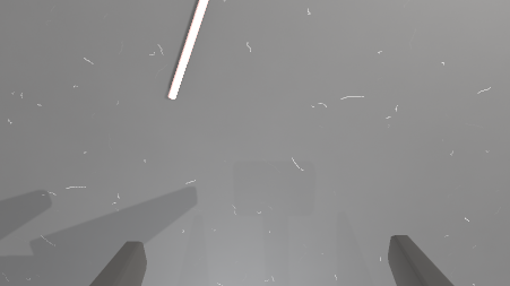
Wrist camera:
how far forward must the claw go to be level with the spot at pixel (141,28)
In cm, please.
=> 9.8cm.
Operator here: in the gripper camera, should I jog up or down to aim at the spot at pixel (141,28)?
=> Up.
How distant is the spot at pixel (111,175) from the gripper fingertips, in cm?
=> 14.2cm.
